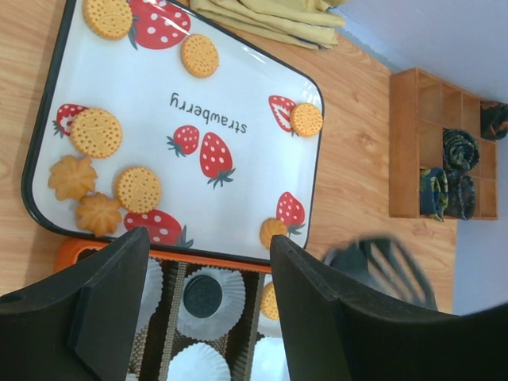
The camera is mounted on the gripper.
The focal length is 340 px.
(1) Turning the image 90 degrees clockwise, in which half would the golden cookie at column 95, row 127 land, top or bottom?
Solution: top
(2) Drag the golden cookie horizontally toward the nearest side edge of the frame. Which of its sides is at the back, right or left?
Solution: right
